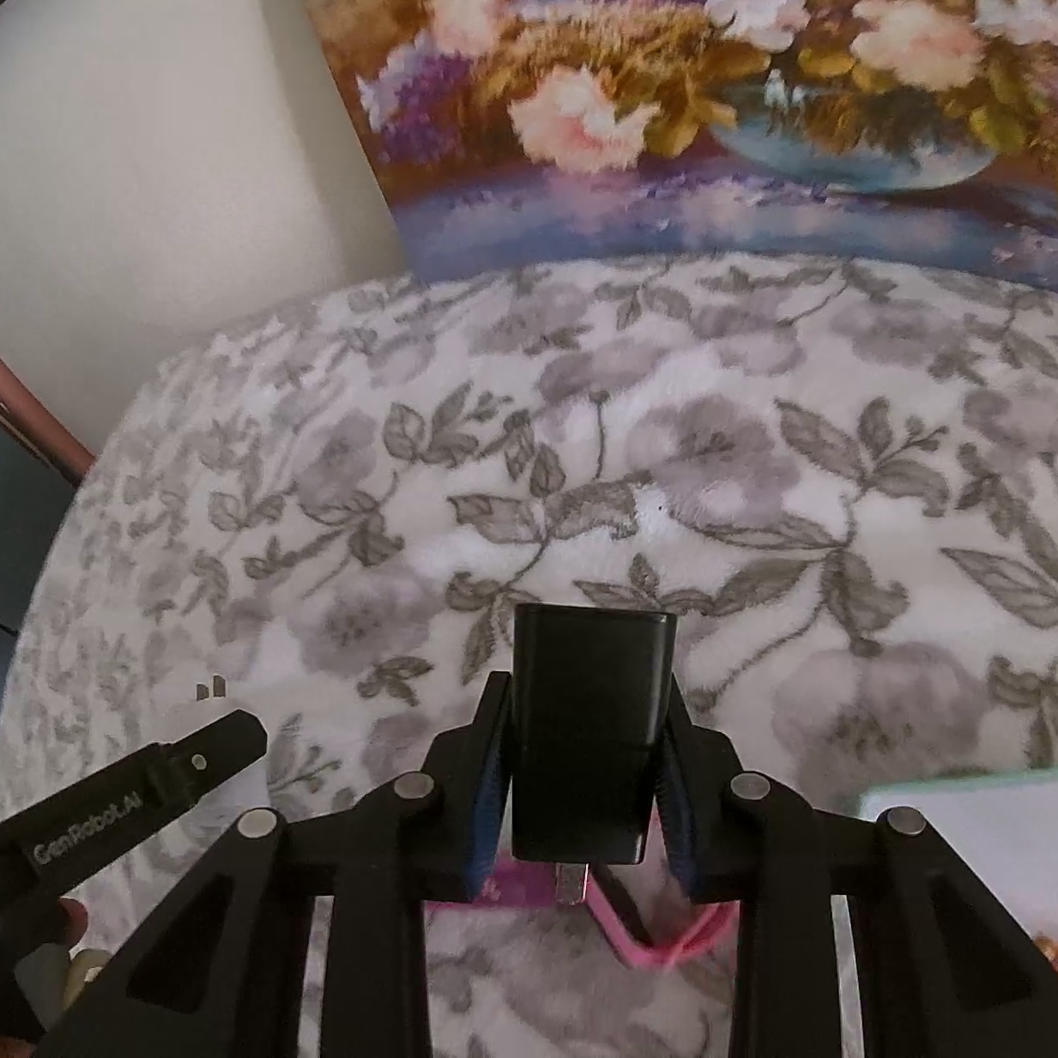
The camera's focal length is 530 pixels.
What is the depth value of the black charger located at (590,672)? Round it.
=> 9cm.
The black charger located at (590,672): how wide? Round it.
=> About 3cm, judging by the image.
